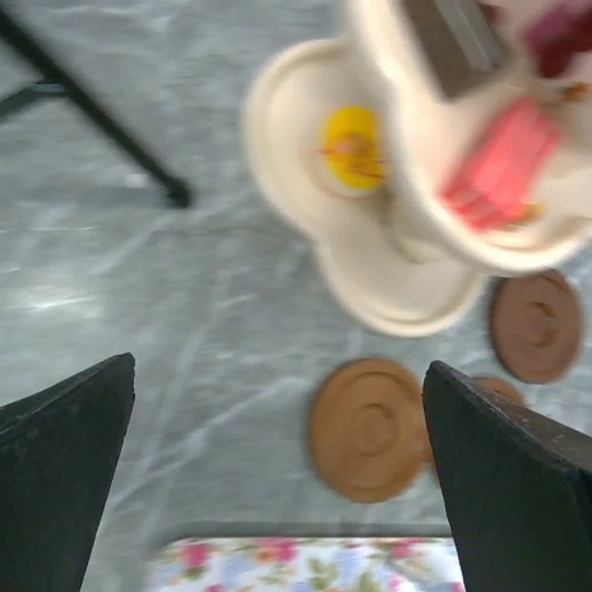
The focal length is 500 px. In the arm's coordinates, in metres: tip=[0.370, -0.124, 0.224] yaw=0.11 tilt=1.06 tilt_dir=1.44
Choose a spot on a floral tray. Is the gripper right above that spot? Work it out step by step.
Floral tray: pixel (223, 574)
Where the gripper would land: (169, 370)
Gap right in the image ≈ 0.043 m
Gap up in the image ≈ -0.140 m
Image right, in the arm's axes = (cos(yaw), sin(yaw)) = (cos(0.11), sin(0.11)) = (0.994, 0.110)
Image up, in the arm's axes = (-sin(yaw), cos(yaw)) = (-0.110, 0.994)
Move = gap right · image right + gap up · image up = 0.043 · (0.994, 0.110) + (-0.140) · (-0.110, 0.994) = (0.058, -0.134) m
Goal = tip + move = (0.370, -0.124) + (0.058, -0.134) = (0.428, -0.258) m
Length of the move = √(0.058² + (-0.134)²) = 0.146 m
Lined up (within 0.02 m)? 0.146 ≥ 0.02, so no
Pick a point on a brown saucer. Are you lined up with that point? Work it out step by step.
Brown saucer: pixel (368, 428)
Where the gripper would land: (169, 370)
Gap right in the image ≈ 0.151 m
Gap up in the image ≈ -0.042 m
Image right, in the arm's axes = (cos(yaw), sin(yaw)) = (cos(0.11), sin(0.11)) = (0.994, 0.110)
Image up, in the arm's axes = (-sin(yaw), cos(yaw)) = (-0.110, 0.994)
Move = gap right · image right + gap up · image up = 0.151 · (0.994, 0.110) + (-0.042) · (-0.110, 0.994) = (0.155, -0.025) m
Goal = tip + move = (0.370, -0.124) + (0.155, -0.025) = (0.525, -0.149) m
Length of the move = √(0.155² + (-0.025)²) = 0.157 m
Lined up (within 0.02 m)? 0.157 ≥ 0.02, so no
